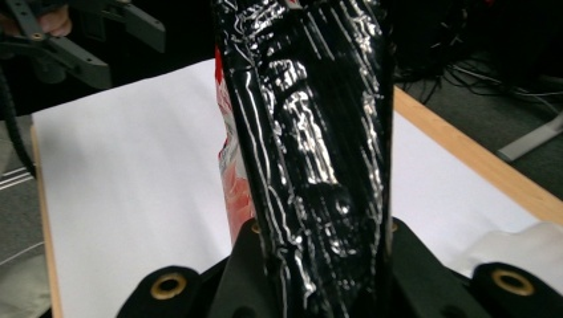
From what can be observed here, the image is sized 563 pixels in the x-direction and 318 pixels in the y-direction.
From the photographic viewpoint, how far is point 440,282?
0.202 ft

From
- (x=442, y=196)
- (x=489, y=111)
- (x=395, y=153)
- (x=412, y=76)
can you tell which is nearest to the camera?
(x=442, y=196)

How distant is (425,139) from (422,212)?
0.13 metres

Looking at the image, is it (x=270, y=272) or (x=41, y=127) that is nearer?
(x=270, y=272)

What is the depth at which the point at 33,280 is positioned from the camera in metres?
0.37

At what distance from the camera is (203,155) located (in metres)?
0.41

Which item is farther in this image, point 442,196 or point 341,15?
point 442,196

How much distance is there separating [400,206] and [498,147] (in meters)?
1.29

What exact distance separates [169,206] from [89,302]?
123 millimetres

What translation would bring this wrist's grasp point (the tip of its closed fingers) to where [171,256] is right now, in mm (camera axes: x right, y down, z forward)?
(-129, 102, 205)

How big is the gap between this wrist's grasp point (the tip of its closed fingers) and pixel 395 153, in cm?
34.6

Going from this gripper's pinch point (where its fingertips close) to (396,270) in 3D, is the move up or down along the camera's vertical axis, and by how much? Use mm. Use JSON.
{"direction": "down", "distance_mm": 19}

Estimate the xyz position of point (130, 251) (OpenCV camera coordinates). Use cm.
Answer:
(-16.8, 10.3, 32.0)

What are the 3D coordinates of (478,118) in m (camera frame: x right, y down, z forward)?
(1.009, -0.205, 1.463)

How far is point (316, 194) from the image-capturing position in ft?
0.20

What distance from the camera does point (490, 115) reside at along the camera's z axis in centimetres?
147.4

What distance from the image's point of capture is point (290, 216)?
0.06 metres

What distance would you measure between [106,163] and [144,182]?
2.66 inches

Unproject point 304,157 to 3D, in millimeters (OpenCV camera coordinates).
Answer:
(5, 0, 61)

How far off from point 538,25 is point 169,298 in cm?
204.7

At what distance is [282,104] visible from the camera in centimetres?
6.3

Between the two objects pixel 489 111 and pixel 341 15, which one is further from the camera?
pixel 489 111

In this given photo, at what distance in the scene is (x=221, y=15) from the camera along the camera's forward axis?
6.7 cm

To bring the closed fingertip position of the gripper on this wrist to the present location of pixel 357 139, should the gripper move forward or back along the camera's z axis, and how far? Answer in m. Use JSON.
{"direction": "back", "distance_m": 0.051}

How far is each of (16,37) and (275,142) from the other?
0.24 m

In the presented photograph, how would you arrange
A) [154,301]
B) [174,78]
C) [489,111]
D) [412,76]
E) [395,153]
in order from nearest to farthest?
[154,301] → [395,153] → [174,78] → [489,111] → [412,76]

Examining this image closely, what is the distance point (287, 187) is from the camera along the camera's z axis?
0.06 meters
